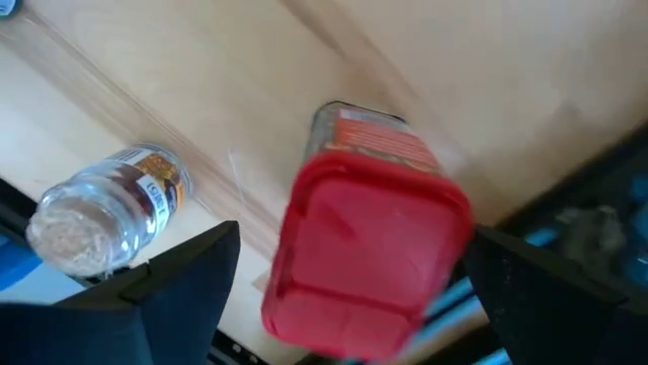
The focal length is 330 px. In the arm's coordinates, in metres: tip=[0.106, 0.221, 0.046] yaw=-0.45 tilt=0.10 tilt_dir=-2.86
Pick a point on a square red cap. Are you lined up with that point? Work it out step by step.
Square red cap: at (369, 254)
Going straight down, the gripper lands at: (354, 236)
Error right in the picture ≈ 0.004 m
Error up in the picture ≈ 0.008 m (measured parallel to the ground, though from here the point appears below the landing spot)
Picture right, in the arm's axes = (cos(yaw), sin(yaw)) = (cos(-0.45), sin(-0.45)) = (0.900, -0.435)
Picture up, in the arm's axes = (-sin(yaw), cos(yaw)) = (0.435, 0.900)
Move = error right × picture right + error up × picture up = 0.004 × (0.900, -0.435) + 0.008 × (0.435, 0.900) = (0.007, 0.005) m
Target = tip + move = (0.106, 0.221) + (0.007, 0.005) = (0.113, 0.226) m
Length of the move = √(0.007² + 0.005²) = 0.009 m
Lined up (within 0.02 m)? 0.009 < 0.02, so yes
